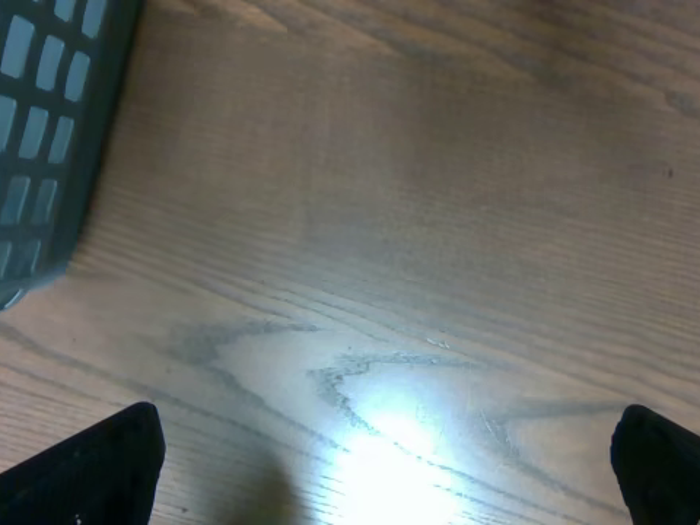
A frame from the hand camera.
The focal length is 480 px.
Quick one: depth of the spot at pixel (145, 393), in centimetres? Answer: 33.1 cm, roughly.
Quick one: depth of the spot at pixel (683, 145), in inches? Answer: That's 10.8 in.
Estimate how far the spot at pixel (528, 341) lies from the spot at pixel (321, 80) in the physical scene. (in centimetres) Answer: 21.1 cm or so.
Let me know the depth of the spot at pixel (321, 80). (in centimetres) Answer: I'd estimate 30.1 cm.
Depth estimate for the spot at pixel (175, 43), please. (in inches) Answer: 12.3 in, roughly.
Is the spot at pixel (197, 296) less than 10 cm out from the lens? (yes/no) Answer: No.
